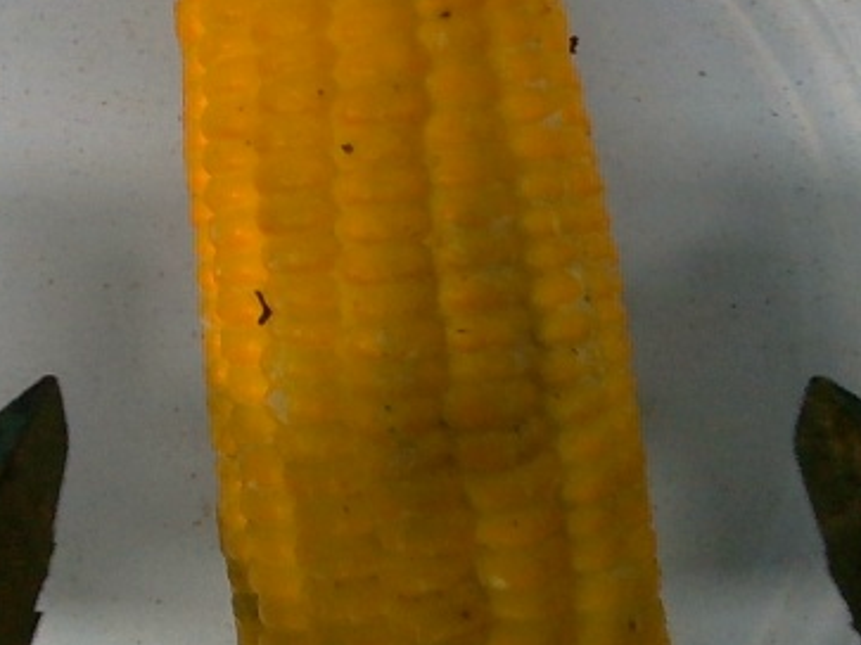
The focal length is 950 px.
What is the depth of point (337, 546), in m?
0.088
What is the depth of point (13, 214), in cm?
13.4
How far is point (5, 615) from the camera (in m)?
0.086
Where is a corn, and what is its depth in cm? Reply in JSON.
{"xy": [437, 534], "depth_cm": 8.7}
